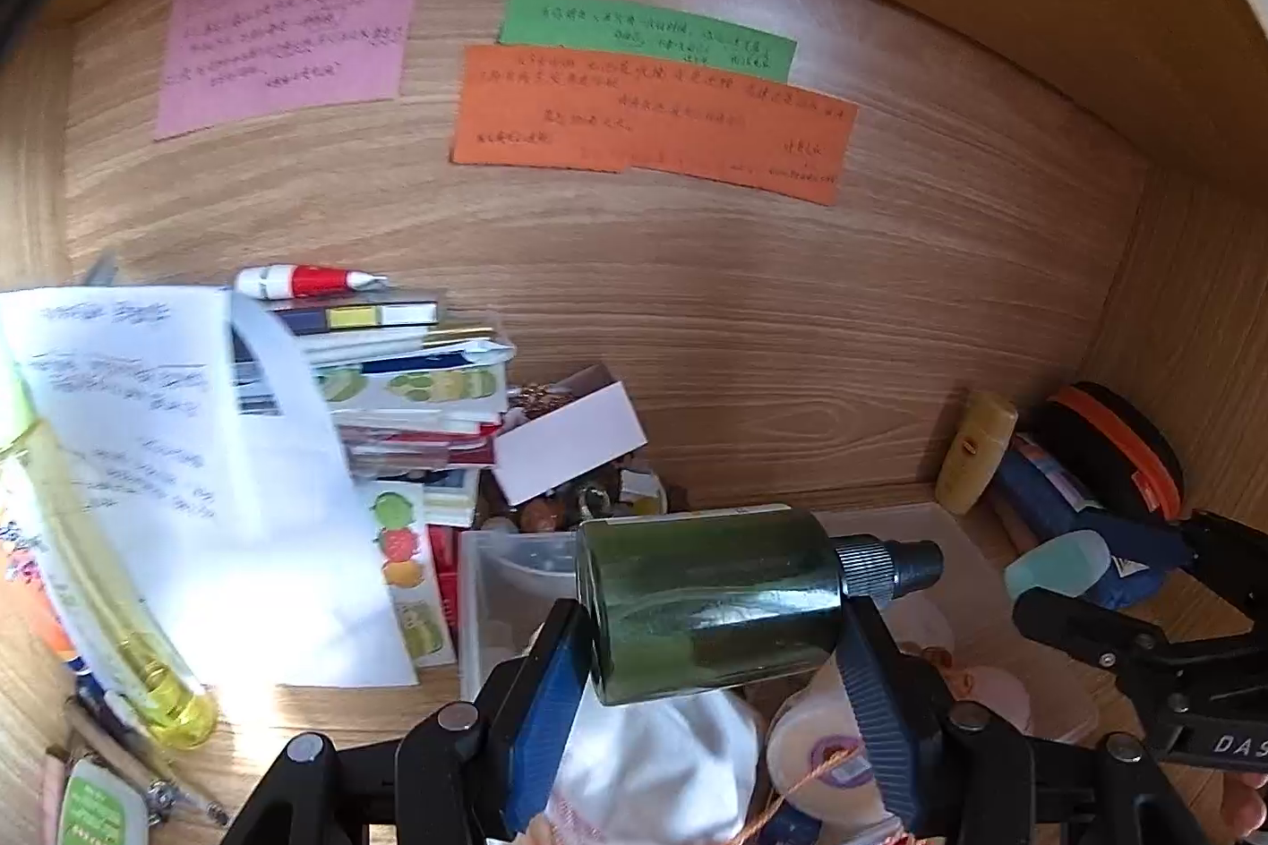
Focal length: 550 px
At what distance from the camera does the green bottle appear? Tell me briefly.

I'd estimate 0.104 m.

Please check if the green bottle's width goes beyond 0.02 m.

Yes.

